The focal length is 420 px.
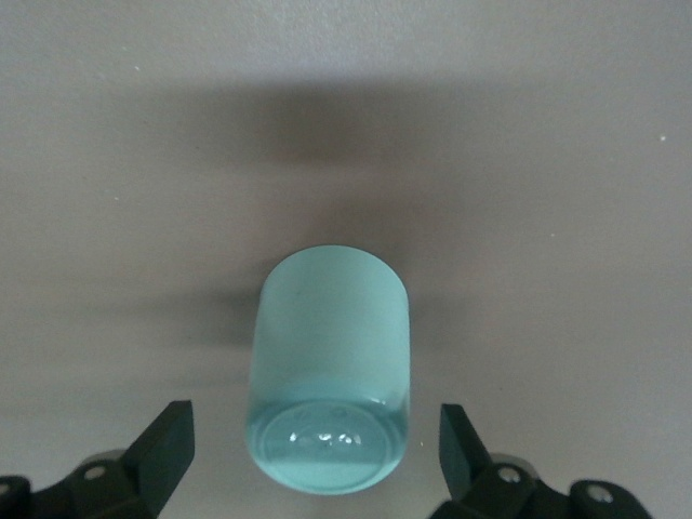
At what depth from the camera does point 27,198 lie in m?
0.186

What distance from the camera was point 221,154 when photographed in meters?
0.177

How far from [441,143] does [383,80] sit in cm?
3.5

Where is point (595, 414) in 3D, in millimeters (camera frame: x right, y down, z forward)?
(146, 91, 245)

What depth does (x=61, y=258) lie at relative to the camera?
19.9cm

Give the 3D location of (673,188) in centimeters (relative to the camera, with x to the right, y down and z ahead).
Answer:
(14.4, -3.2, 18.4)

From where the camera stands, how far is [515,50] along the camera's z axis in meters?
0.160

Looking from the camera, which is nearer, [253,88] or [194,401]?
[253,88]

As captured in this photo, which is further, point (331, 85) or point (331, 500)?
point (331, 500)

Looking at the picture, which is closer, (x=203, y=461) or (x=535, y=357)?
(x=535, y=357)

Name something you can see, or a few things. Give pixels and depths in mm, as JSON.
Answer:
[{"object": "mint green cup", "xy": [330, 362], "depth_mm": 136}]

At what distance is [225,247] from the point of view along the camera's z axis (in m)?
0.197

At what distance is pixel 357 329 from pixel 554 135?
116mm

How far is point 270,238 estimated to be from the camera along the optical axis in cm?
19.5

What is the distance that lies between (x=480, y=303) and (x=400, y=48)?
0.124 meters

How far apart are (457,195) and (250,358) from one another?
0.447 ft

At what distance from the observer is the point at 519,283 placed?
20.6 cm

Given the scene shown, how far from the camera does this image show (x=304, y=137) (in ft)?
0.573
